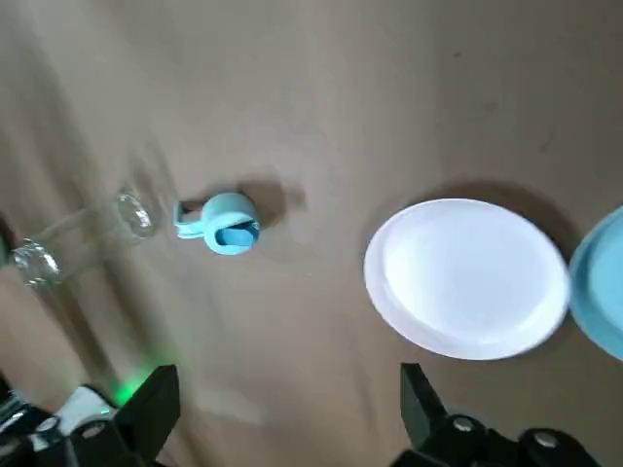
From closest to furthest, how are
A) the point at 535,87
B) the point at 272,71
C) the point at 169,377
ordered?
the point at 169,377 < the point at 535,87 < the point at 272,71

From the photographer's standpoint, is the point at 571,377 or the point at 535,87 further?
the point at 571,377

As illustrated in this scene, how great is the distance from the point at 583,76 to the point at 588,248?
0.136 metres

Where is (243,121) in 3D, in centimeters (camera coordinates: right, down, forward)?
(-7.5, -12.4, 41.0)

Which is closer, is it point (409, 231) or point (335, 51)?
point (335, 51)

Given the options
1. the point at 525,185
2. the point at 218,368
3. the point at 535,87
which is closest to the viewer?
the point at 535,87

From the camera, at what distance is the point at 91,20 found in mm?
439

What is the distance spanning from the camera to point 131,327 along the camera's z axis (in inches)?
29.17

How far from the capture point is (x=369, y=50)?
32.1 centimetres

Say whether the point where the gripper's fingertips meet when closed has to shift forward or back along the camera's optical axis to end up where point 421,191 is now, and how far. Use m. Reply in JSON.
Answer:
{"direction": "forward", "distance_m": 0.201}

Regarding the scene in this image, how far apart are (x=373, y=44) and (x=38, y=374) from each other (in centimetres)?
137.0

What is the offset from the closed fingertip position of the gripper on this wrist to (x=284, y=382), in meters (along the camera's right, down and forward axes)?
(-0.036, 0.180, 0.441)

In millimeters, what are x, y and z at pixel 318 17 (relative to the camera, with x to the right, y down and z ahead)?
(5, -190, 327)

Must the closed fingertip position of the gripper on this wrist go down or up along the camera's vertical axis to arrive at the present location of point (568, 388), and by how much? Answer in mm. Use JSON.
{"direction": "down", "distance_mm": 102}

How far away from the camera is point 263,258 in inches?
19.34

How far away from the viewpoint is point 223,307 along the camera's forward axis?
0.578m

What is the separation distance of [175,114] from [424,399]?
17.04 inches

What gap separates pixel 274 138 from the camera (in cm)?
40.3

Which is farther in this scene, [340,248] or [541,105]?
[340,248]

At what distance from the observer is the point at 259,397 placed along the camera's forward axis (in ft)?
2.131

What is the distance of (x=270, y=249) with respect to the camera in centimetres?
47.9

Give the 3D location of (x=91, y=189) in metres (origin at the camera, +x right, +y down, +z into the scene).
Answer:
(-0.348, -0.073, 0.590)

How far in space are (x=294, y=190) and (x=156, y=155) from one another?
0.205 m

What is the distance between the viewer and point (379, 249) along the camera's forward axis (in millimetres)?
395

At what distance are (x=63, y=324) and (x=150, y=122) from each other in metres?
0.676

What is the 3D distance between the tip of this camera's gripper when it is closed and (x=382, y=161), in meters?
0.252

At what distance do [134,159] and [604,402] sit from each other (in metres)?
0.614
